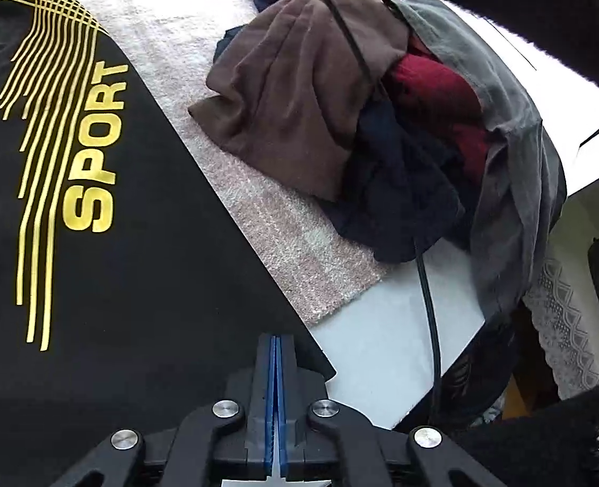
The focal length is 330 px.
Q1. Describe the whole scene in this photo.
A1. A robot gripper reaches in from the bottom edge toward a black item with yellow printing, which lies on a pale blanket over a white surface. A heap of crumpled brown, navy, red and grey fabric sits nearby, with a dark cable running across it. Some lace-edged white fabric is visible at the right.

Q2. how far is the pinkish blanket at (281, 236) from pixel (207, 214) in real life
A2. 45 millimetres

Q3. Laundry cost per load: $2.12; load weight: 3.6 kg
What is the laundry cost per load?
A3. The laundry cost per load is $2.12.

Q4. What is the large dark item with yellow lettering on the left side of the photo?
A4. It looks like a black piece of sports clothing laid out flat.

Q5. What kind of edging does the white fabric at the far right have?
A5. A patterned, lace-like trim

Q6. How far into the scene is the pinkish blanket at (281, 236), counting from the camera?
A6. 182 millimetres

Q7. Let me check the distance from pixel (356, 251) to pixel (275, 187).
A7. 63 millimetres

